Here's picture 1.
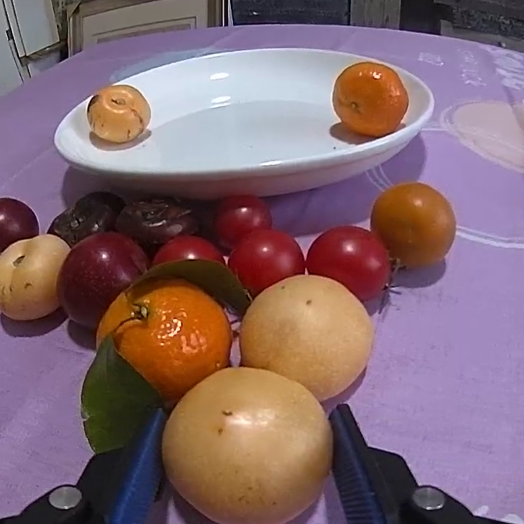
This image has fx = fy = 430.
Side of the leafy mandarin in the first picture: left.
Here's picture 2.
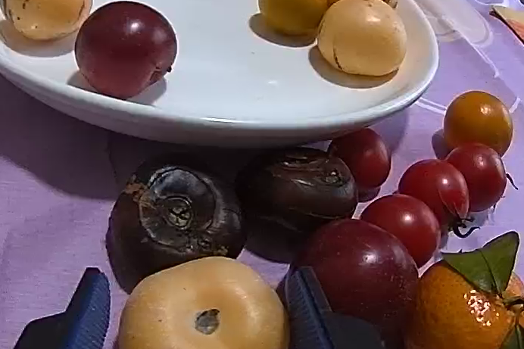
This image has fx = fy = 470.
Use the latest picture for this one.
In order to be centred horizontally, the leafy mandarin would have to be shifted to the left.
